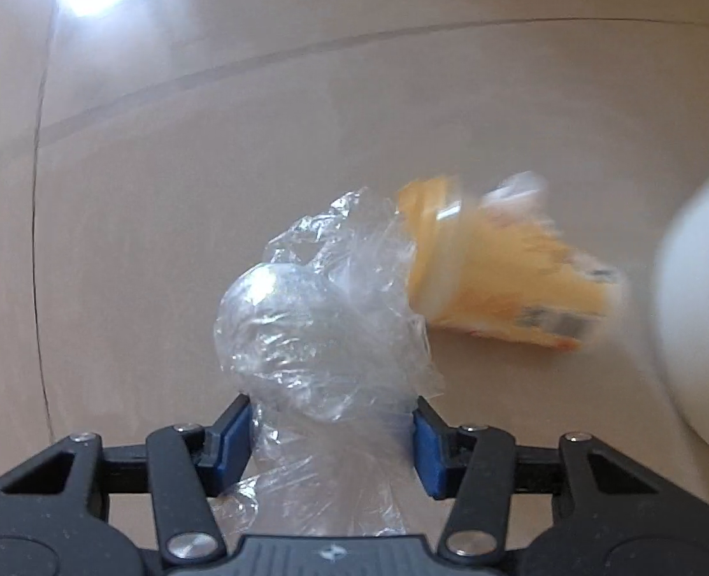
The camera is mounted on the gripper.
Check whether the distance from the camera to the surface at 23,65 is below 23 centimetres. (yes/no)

no

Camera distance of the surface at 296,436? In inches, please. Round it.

Approximately 5 inches.

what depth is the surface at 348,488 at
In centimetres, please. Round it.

Its depth is about 13 centimetres.

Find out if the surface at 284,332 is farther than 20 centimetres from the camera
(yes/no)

no

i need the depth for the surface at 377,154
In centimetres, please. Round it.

The surface at 377,154 sits about 34 centimetres away.

